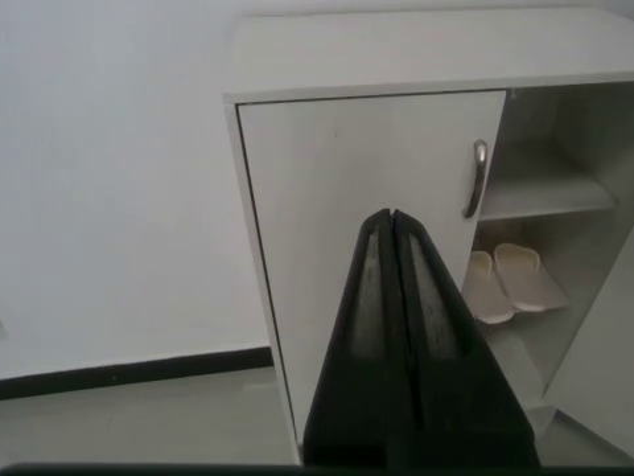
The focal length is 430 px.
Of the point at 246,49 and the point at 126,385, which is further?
the point at 126,385

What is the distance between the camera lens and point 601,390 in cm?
71.9

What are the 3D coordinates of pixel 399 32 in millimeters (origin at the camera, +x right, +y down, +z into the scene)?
(107, -264, 547)

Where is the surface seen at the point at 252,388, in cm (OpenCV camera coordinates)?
(-15.0, 35.7, 103.9)

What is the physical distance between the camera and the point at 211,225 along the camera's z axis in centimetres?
83.2

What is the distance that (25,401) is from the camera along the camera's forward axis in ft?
3.426

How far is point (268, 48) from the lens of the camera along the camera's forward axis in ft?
1.683

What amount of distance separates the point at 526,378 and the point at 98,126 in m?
0.919

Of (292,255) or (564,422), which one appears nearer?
(292,255)

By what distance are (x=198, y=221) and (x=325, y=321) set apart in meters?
0.348

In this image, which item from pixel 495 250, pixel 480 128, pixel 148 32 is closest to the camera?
pixel 480 128

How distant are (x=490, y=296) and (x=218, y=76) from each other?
1.884 feet

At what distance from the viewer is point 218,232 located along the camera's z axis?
2.763 ft

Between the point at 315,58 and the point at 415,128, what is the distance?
5.40 inches

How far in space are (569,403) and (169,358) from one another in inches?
34.18

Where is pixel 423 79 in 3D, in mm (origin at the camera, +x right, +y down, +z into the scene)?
(105, -156, 418)

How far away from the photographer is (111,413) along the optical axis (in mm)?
1013

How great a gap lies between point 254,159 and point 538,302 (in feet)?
1.840

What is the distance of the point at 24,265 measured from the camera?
84.3 cm

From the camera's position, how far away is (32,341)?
0.963 meters

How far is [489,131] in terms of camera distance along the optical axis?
455 millimetres

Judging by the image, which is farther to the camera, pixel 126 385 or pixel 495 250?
pixel 126 385

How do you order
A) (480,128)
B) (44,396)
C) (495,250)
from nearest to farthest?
(480,128) < (495,250) < (44,396)
